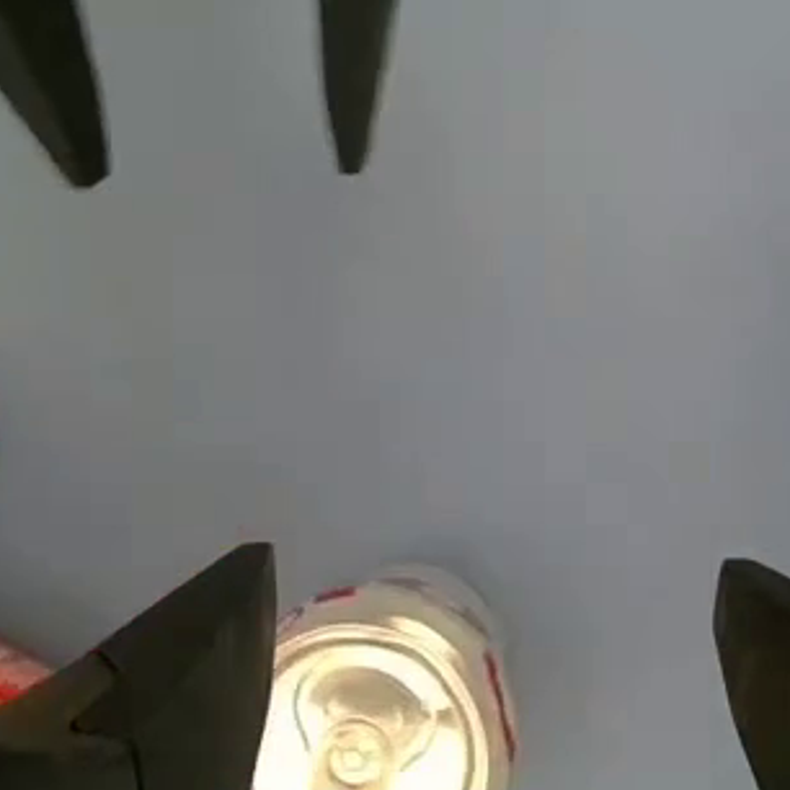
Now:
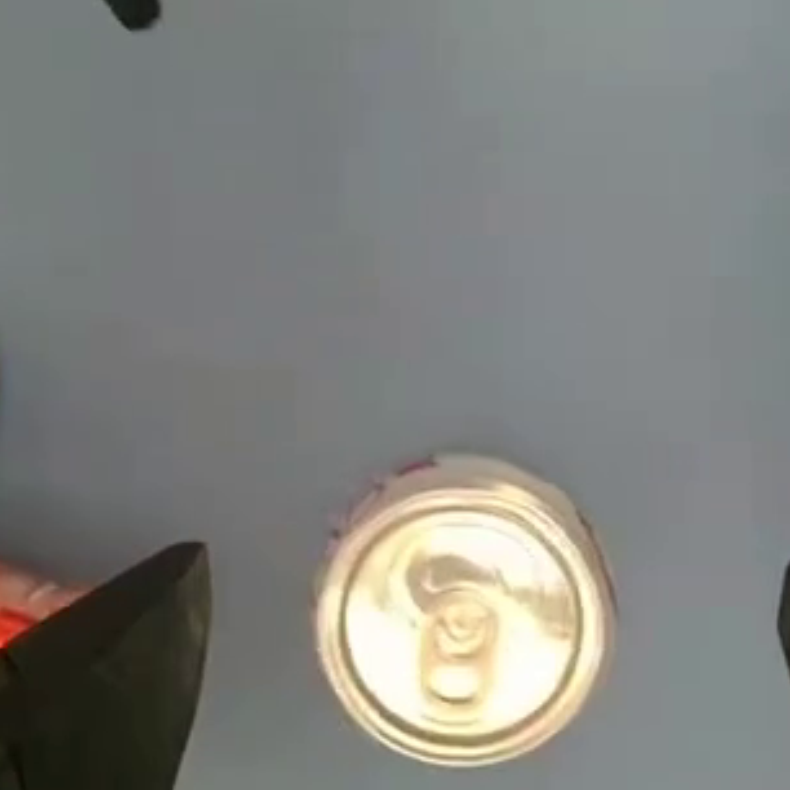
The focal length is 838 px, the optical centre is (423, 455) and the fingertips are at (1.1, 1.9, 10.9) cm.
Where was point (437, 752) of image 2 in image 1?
out of view
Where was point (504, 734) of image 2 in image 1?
out of view
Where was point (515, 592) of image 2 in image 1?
[410, 732]
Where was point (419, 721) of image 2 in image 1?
out of view
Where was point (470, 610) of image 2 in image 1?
[365, 743]
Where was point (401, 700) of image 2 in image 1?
out of view
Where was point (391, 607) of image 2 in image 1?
[293, 729]
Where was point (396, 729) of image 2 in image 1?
out of view
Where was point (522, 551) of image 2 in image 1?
[424, 691]
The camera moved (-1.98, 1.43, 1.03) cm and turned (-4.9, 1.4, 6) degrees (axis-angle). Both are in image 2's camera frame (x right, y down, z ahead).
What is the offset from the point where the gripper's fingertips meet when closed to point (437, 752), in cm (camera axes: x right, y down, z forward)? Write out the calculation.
In image 1: out of view, so can't triangulate
Depth by eye ≈ 16.2 cm
Right of the camera = (x - centre x) × depth / focal length = (437 - 423) × 16.2 / 838 = 0.3 cm
Down from the camera = (y - centre y) × depth / focal length = (752 - 455) × 16.2 / 838 = 5.7 cm
From the fingertips = (right, down, depth) - fingertips = (0.3, 5.7, 16.2) - (1.1, 1.9, 10.9) = (-0.8, 3.8, 5.3) cm
Between the fingers? no
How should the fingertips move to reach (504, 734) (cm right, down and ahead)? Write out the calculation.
In image 1: out of view, so can't triangulate
Depth by eye ≈ 16.1 cm
Right of the camera = (x - centre x) × depth / focal length = (504 - 423) × 16.1 / 838 = 1.6 cm
Down from the camera = (y - centre y) × depth / focal length = (734 - 455) × 16.1 / 838 = 5.4 cm
From the fingertips = (right, down, depth) - fingertips = (1.6, 5.4, 16.1) - (1.1, 1.9, 10.9) = (0.5, 3.5, 5.2) cm
Between the fingers? no
